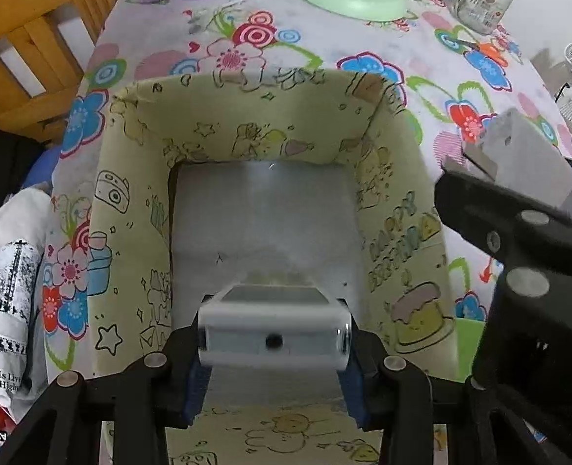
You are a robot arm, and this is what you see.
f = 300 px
Is the camera more than 7 centimetres away from the surface at (270, 437)?
1) No
2) Yes
-> 2)
Camera distance of the small white case @ (275, 332)?
1) 8.1 centimetres
2) 5.0 centimetres
-> 1)
hey which is further back, the surface at (361, 87) or the surface at (49, 37)
1) the surface at (361, 87)
2) the surface at (49, 37)
-> 2)
Estimate depth: the open fabric bin @ (406, 227).
1) 8.2 centimetres
2) 2.7 centimetres
3) 4.7 centimetres
4) 14.5 centimetres
-> 4)
What's the camera depth reading for the surface at (260, 89)?
1) 14.9 centimetres
2) 21.8 centimetres
-> 1)
From the camera's point of view, is the surface at (209, 209) more than 29 centimetres away?
1) Yes
2) No
-> 2)
does the surface at (202, 458) exceed 5 centimetres in distance from the camera
1) No
2) Yes
-> 2)
